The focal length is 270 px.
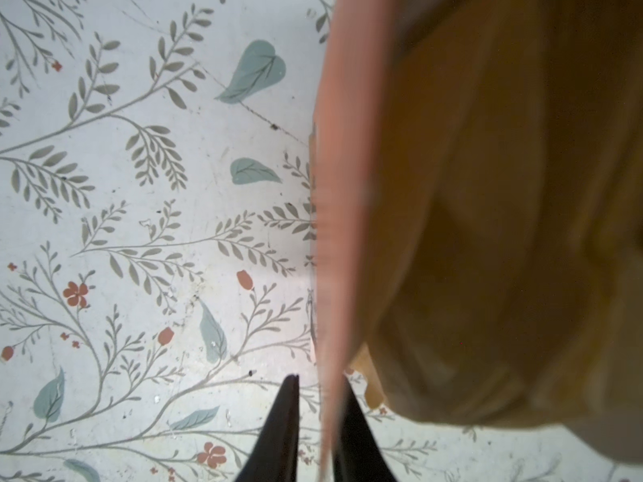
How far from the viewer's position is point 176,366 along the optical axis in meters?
0.140

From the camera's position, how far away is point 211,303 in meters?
0.134

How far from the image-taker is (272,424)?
2.78 inches

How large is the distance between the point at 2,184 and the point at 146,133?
75mm

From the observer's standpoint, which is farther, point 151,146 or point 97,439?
point 97,439

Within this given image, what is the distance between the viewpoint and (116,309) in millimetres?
135

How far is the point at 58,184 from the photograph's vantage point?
0.124 m

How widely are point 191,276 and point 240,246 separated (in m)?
0.028

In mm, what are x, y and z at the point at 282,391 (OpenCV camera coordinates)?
(-12, 43, 83)

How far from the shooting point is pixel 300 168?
0.401 feet

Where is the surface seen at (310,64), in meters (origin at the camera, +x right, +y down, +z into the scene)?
(-0.005, -0.071, 0.114)

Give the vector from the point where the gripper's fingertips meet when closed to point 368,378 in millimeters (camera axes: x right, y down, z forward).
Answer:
(27, 18, 46)

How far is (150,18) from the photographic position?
0.366ft

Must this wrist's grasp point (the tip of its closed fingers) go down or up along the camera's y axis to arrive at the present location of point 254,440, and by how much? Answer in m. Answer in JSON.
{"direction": "down", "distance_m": 0.053}

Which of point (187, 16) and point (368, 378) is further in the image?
point (368, 378)

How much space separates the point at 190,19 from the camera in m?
0.112

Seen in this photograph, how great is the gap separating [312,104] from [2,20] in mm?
137

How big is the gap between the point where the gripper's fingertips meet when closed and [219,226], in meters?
0.078

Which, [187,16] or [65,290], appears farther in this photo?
[65,290]

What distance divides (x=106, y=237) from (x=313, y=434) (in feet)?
0.463

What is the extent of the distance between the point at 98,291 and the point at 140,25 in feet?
0.384

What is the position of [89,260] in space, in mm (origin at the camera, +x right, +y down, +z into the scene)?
(-114, 9, 130)

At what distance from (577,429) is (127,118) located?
265 mm

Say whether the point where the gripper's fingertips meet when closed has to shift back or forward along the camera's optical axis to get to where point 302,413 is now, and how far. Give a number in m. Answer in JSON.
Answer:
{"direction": "forward", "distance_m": 0.049}

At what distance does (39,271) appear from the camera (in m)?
0.132
